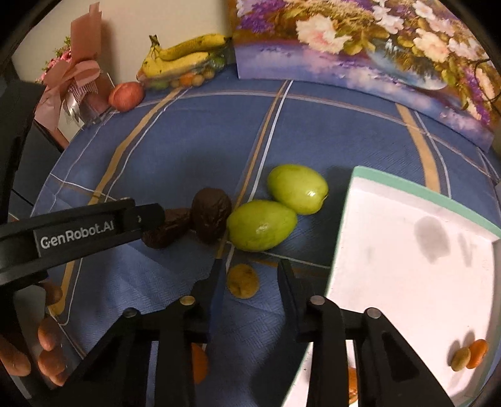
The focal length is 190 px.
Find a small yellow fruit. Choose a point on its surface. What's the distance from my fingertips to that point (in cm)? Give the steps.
Where the fingertips would meet: pixel (251, 267), depth ≈ 12.9 cm
Small yellow fruit: pixel (243, 280), depth ≈ 12.9 cm
Forward = object depth − fingertip depth = 12.9 − 12.9 = 0.0 cm
Right of the fingertips ≈ -0.6 cm
Down from the fingertips ≈ 0.9 cm
Total distance = √(forward² + right² + down²) = √(0.0² + (-0.6)² + 0.9²) = 1.1 cm
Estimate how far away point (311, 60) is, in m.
0.226
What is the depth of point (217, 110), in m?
0.245
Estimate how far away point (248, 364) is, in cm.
11.4
